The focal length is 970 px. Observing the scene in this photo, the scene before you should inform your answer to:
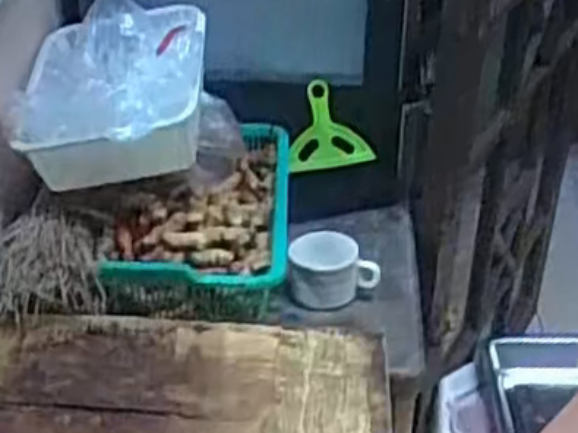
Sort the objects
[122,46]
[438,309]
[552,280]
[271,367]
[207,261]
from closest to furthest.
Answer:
[271,367] → [207,261] → [122,46] → [438,309] → [552,280]

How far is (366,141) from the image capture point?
4.693ft

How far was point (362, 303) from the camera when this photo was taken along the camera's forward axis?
1.223 m

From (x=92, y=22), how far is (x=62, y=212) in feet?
1.002

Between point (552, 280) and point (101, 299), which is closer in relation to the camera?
point (101, 299)

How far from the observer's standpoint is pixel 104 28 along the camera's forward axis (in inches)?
51.95

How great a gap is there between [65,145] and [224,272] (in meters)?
0.235

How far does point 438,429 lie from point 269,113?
1.720 ft

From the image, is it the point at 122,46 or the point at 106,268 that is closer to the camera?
the point at 106,268

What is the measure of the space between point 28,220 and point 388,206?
20.89 inches

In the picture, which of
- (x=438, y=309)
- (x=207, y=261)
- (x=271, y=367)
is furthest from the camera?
(x=438, y=309)

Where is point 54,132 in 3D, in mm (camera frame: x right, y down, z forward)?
(-268, -96, 1098)

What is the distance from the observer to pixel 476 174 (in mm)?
1630

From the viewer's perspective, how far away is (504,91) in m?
1.642

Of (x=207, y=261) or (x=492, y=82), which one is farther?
(x=492, y=82)

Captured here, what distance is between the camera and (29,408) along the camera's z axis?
92.5cm

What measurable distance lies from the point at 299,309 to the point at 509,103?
672 mm

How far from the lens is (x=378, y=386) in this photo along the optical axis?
98.7 centimetres

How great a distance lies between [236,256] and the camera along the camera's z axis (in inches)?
45.55

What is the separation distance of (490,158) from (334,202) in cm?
39.4

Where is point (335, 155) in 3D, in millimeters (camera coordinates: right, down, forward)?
(69, -89, 1425)

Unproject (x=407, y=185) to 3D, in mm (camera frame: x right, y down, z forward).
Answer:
(181, -48, 1488)

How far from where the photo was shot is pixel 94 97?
112.7cm
